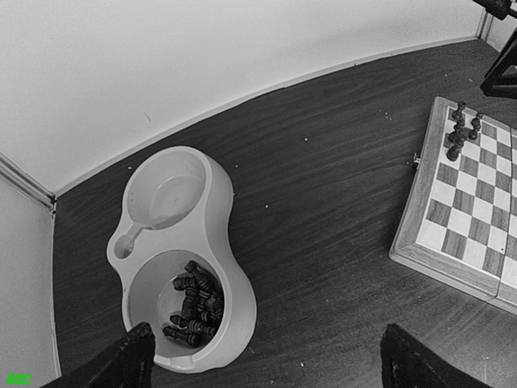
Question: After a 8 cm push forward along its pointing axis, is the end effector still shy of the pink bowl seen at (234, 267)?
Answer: Yep.

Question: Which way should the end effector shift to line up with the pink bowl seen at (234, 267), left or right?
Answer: Left.

